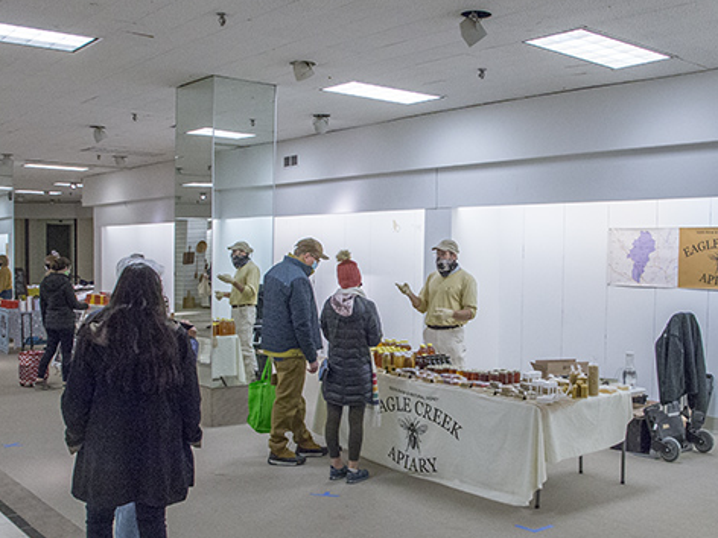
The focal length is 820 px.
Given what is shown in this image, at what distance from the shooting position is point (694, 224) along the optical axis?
309 inches

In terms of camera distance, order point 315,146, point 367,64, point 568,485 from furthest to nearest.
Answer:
point 315,146 > point 367,64 > point 568,485

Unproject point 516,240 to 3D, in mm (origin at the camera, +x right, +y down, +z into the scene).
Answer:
(1866, -330, 9605)

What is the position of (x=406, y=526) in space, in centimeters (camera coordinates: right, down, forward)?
(30, 162, 505)

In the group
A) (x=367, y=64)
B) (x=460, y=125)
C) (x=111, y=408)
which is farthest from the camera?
(x=460, y=125)

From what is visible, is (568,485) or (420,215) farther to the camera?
(420,215)

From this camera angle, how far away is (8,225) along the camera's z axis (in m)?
14.8

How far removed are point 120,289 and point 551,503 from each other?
3.42 meters

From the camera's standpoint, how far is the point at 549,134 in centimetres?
856

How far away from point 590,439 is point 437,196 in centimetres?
512

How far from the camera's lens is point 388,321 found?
462 inches

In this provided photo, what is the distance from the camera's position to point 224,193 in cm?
795

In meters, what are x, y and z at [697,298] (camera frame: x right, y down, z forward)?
(3.29, 0.29, 7.78)

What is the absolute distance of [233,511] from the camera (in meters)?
5.34

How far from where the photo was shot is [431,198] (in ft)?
33.8

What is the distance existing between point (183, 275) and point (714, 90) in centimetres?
530

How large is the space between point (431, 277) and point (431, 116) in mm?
2952

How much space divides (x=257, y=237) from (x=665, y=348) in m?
4.00

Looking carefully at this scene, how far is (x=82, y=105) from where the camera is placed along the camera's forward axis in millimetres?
9827

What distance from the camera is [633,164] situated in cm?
800

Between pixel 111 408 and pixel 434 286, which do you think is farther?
pixel 434 286

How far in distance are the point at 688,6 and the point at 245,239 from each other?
4498 millimetres

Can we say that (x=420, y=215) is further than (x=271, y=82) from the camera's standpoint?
Yes
